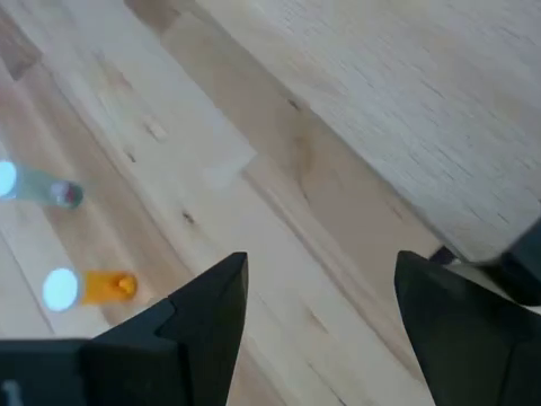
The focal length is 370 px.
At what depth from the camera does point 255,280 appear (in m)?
0.259

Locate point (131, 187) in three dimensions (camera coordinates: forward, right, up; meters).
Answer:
(0.307, -0.114, 0.012)

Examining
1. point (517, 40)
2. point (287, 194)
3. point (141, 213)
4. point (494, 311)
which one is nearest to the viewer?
point (494, 311)

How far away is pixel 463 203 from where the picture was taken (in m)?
0.094

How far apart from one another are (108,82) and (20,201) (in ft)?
0.436

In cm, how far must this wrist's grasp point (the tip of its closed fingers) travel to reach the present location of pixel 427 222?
3.2

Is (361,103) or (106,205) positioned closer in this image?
(361,103)

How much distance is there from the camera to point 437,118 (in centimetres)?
10.0

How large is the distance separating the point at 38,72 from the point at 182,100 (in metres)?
0.166

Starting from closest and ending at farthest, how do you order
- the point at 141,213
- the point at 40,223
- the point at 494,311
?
the point at 494,311, the point at 141,213, the point at 40,223

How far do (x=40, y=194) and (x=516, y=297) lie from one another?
0.314 m

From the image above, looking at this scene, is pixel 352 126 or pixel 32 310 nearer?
pixel 352 126

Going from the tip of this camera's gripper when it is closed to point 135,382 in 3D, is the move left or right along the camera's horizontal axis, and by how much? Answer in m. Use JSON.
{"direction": "left", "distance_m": 0.033}

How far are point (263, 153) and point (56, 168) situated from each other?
194 mm

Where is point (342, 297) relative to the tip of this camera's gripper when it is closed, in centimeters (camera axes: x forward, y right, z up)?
(13.1, 3.1, -4.2)

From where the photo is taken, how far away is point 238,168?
28.0cm

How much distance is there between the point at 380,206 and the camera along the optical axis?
9.57 inches

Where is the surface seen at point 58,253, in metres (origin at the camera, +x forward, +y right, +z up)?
(0.317, -0.179, -0.042)

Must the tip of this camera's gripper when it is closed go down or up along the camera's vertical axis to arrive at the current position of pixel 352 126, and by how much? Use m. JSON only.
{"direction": "up", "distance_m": 0.043}

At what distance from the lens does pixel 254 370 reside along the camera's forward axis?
0.247 meters

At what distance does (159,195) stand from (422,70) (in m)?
0.236

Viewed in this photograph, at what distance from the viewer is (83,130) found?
33.4 centimetres

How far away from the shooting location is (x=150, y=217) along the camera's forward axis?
0.970 ft

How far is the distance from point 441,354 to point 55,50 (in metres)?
0.418

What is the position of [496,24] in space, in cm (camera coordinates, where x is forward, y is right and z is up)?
(9.9, 6.4, 5.0)

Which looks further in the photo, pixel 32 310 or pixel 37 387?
pixel 32 310

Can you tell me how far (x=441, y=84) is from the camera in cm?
10.1
